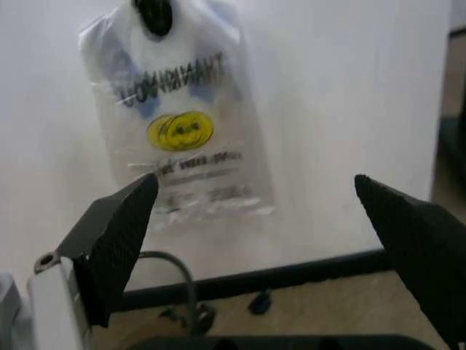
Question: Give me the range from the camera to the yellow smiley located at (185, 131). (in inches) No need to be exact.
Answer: 20 in

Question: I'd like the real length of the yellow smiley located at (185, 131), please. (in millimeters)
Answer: 144 mm

